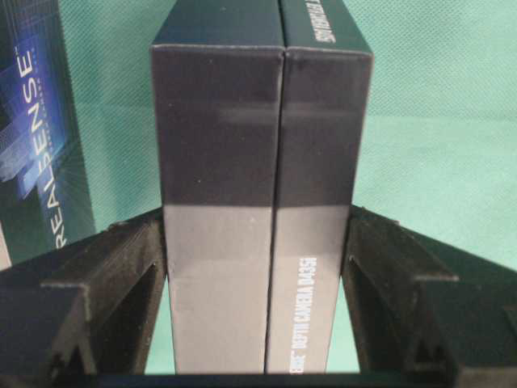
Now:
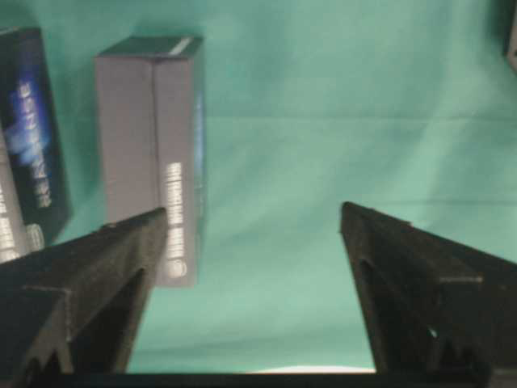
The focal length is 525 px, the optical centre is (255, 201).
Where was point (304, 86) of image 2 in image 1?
[473, 64]
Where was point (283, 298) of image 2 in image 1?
hidden
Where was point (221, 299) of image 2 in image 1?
hidden
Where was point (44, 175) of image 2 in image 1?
[55, 202]
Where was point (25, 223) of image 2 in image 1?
hidden
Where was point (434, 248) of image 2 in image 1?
on the gripper
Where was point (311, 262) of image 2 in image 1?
hidden
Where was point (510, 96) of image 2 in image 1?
out of view
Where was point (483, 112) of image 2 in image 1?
out of view
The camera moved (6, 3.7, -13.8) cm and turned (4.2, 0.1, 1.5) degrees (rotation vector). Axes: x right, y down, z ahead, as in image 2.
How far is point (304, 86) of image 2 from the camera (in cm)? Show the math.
Match in image 1: (473, 64)
Lens distortion: small
Corrected for the turn = (473, 64) rotated by (-4.2, -0.1, -1.5) degrees = (465, 99)
Disparity in x = 465 - 304 = 161 px
Pixels from centre = 465 - 255 = 210 px
Depth = (focal length · move right - pixels from centre · move ahead) / disparity = (525 · 6 - 210 · (-13.8)) / 161 = (3150 - (-2898)) / 161 = 6048 / 161 = 37.6 cm
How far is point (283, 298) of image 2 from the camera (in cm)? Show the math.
Match in image 1: hidden, so can't triangulate
Depth by eye ≈ 43.9 cm
